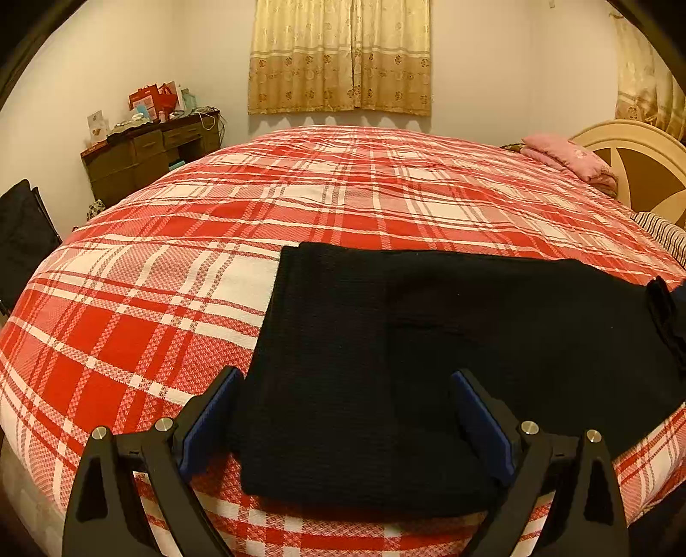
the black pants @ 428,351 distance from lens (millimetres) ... 114
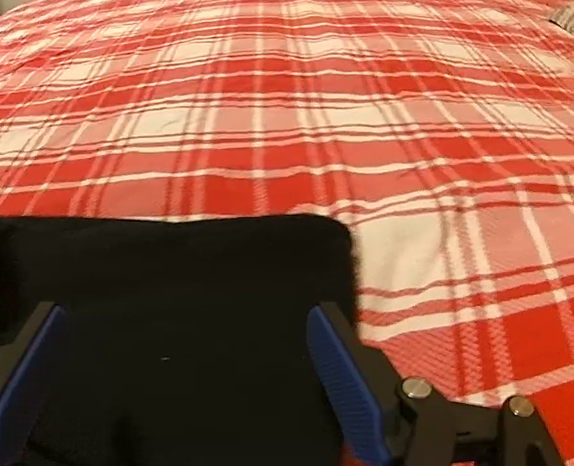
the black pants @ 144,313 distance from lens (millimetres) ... 163
